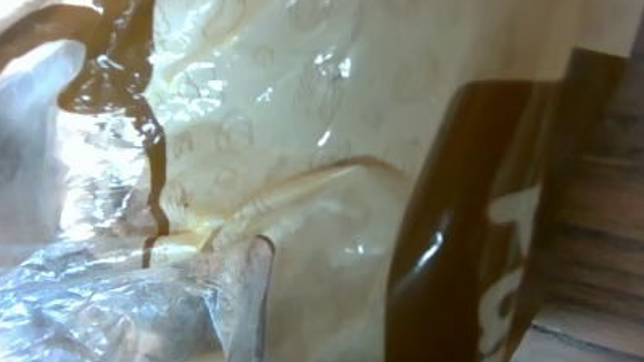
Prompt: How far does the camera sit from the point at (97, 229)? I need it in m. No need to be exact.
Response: 0.11 meters.

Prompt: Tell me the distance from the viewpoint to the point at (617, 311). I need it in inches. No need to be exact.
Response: 4 inches.

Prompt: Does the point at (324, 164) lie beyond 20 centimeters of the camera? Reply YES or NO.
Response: NO.

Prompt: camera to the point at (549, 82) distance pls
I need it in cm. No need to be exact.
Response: 8 centimeters.

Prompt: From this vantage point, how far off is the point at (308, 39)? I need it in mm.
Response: 92 millimeters.

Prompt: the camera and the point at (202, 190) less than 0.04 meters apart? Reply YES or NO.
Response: NO.

